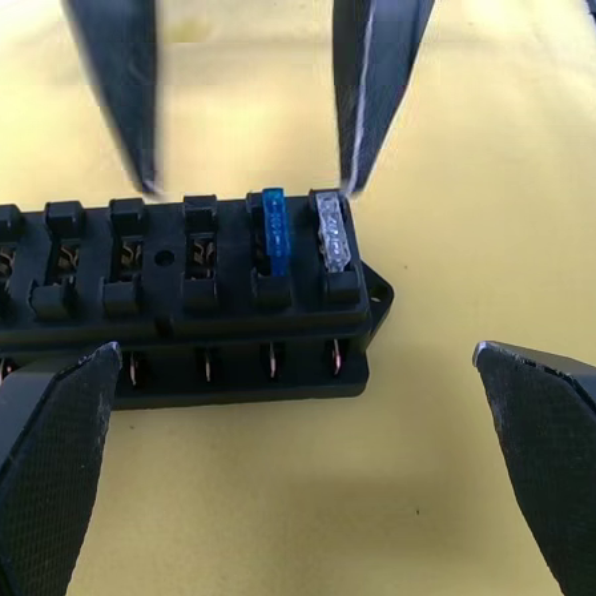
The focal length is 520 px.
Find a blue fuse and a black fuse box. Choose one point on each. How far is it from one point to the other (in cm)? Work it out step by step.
Blue fuse: at (277, 225), depth ~ 11.2 cm
Black fuse box: at (236, 299), depth ~ 11.1 cm
Gap across the image ~ 1.8 cm
Depth gap = 11.2 - 11.1 = 0.1 cm
Total distance = sqrt(gap across the image**2 + depth gap**2) = sqrt(1.8**2 + 0.1**2) = 1.8 cm
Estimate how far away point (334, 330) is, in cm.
11.1
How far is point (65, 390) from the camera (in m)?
0.075
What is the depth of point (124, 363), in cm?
11.9
